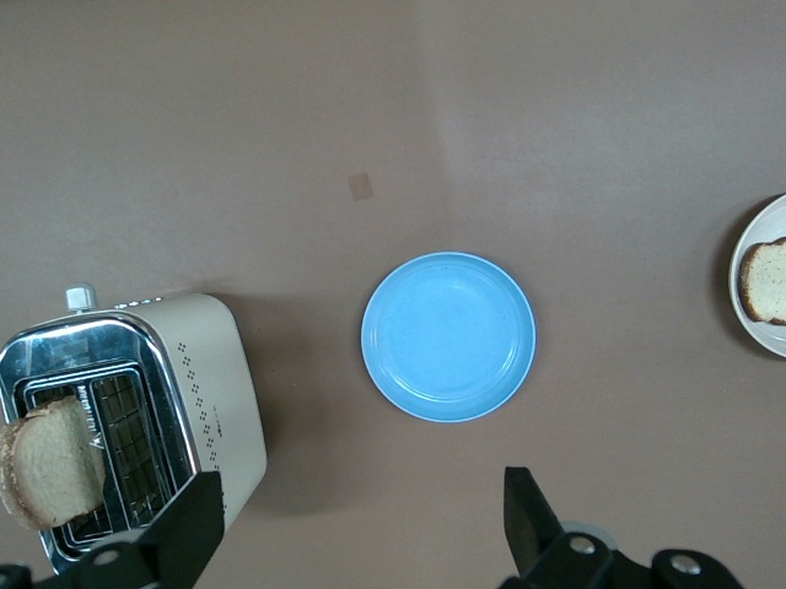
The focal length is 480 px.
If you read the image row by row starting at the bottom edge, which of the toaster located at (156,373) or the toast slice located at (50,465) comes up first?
the toast slice
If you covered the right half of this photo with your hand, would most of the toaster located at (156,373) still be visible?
yes
